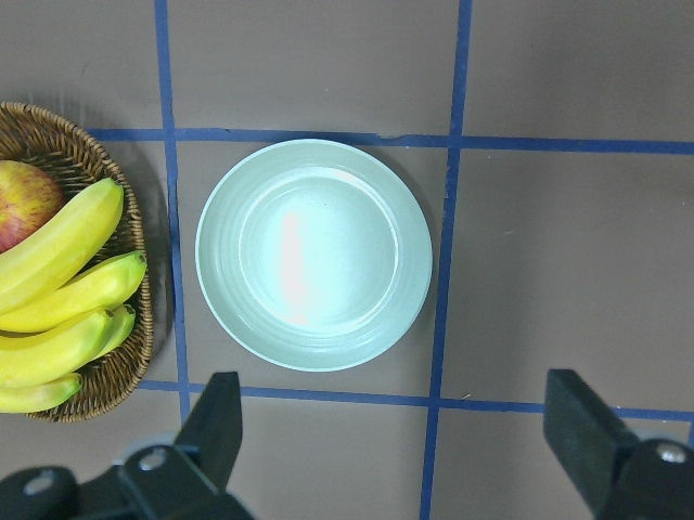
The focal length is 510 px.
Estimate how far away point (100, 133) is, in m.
0.432
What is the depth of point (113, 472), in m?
0.102
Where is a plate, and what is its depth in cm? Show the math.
Pixel: (315, 243)
Edge pixels: (195, 255), (431, 255)
Size in pixels = 431 − 195 = 236 px
True size ≈ 19.6 cm
Distance = focal length × true size ÷ size in pixels = 510 × 19.6 ÷ 236 = 42.4 cm
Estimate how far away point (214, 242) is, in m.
0.429
